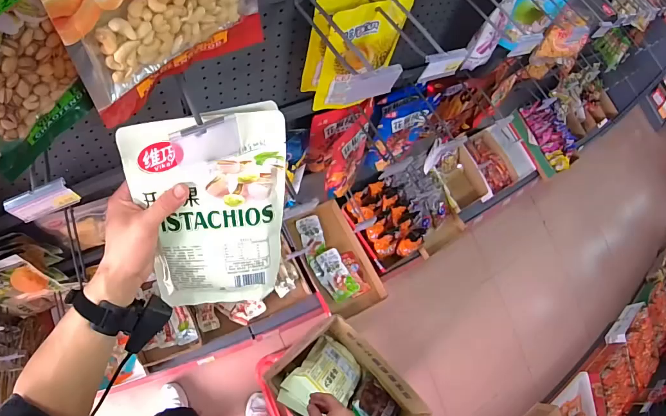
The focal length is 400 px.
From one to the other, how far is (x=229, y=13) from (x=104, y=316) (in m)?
0.314

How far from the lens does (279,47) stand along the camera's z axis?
58.2 centimetres

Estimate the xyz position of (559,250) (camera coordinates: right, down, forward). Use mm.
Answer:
(1338, 236, 2004)

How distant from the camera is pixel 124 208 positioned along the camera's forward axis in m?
0.345

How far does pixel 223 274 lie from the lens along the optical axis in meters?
0.417

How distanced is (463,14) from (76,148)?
0.777m

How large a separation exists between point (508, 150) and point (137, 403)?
1.925 m

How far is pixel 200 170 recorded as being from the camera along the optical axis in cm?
35.4

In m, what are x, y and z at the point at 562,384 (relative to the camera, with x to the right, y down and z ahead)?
(1.318, 0.910, 1.723)

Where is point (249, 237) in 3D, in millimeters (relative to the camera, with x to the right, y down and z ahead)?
(-86, 30, 399)

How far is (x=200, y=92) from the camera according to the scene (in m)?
0.579

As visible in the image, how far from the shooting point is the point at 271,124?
35.0 cm

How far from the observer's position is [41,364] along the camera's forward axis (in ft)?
0.985

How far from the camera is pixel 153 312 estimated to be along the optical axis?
14.87 inches

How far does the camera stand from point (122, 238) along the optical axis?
33.6 cm

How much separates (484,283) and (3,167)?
1.971 metres
